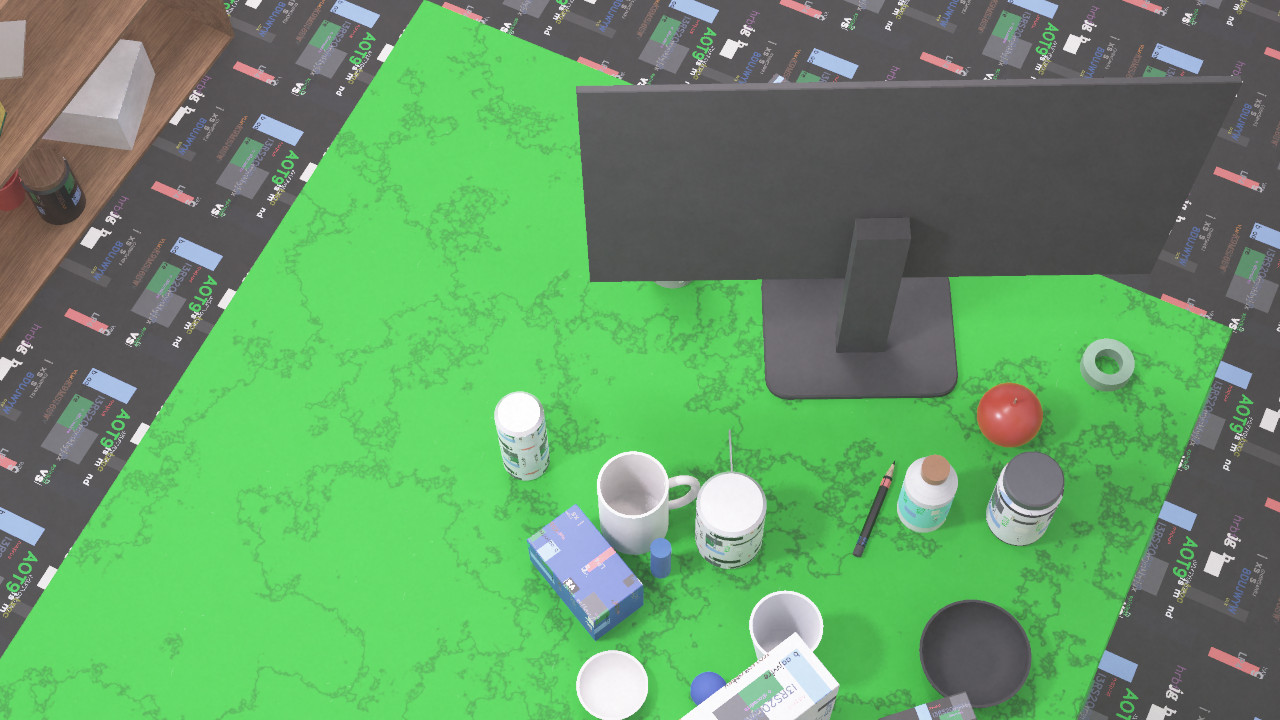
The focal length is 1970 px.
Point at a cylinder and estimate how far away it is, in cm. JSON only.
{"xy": [660, 558], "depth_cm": 209.9}
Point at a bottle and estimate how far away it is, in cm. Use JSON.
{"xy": [927, 493], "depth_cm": 209.4}
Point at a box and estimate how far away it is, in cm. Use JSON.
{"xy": [585, 572], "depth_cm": 209.0}
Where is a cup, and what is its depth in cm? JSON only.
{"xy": [784, 620], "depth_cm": 210.6}
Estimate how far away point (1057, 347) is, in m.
2.272
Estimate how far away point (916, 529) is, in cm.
217.2
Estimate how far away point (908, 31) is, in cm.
340.4
